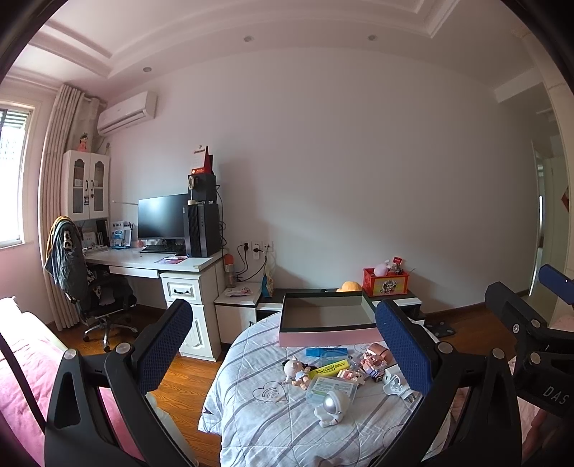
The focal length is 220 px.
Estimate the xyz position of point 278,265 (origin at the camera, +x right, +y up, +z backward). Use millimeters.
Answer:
(-34, -226, -1755)

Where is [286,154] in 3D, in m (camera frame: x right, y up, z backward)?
(0.028, 0.644, -1.657)

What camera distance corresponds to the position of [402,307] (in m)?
1.321

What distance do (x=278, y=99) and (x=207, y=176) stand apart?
0.897 meters

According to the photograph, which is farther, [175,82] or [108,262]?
[175,82]

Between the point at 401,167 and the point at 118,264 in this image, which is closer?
the point at 118,264

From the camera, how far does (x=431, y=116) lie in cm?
148.9

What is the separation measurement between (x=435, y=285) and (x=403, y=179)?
101.2 cm

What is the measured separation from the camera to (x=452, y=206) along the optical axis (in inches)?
61.54

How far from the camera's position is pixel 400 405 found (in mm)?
276

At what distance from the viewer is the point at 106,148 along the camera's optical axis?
1.808 metres

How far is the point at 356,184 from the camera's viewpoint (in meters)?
1.635

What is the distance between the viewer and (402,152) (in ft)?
5.142

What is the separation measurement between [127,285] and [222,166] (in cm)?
133.6

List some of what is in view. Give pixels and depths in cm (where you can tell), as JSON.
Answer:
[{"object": "white charger plug", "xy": [395, 384], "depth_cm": 32.2}, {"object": "blue case", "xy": [320, 350], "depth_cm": 47.8}, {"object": "striped cloth", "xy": [273, 428]}, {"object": "office chair", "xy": [90, 287]}, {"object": "yellow highlighter", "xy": [330, 369], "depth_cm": 38.7}, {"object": "pink bed", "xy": [22, 359]}]

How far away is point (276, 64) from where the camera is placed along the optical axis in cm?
156.3

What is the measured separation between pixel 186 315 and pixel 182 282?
1.315 metres

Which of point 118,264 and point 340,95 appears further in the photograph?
point 340,95
